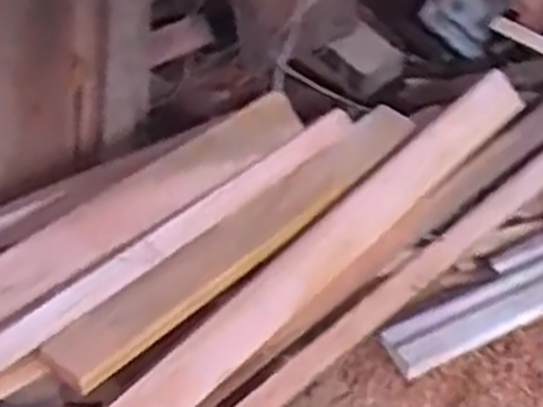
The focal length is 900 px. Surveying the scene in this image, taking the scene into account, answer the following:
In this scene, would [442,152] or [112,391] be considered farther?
[442,152]

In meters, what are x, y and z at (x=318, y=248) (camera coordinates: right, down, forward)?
(0.086, 0.082, 1.617)

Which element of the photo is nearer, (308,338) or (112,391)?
(112,391)

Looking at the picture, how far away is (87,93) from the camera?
171.9 centimetres

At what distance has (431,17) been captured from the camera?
209.2cm

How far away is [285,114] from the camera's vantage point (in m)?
1.670

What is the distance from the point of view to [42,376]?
1.432 m

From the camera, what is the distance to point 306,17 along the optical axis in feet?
5.945

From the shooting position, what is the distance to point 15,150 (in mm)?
1669

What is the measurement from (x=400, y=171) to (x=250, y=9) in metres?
0.431

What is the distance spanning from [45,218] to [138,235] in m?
0.157

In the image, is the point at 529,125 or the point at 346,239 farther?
the point at 529,125

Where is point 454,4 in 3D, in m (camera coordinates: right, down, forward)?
(0.427, -0.464, 2.101)

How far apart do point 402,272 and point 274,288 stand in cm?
25.6

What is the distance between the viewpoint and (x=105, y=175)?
5.028ft

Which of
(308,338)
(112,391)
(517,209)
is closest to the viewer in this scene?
(112,391)

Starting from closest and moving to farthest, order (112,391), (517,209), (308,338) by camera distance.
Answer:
(112,391) < (308,338) < (517,209)

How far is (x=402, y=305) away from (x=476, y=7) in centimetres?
84.9

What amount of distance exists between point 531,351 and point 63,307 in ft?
2.600

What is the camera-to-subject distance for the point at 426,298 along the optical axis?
1634mm

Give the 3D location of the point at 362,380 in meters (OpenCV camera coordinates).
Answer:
(0.160, 0.311, 1.568)

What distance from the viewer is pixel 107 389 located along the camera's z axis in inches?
55.57

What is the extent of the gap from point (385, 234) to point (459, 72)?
23.63 inches
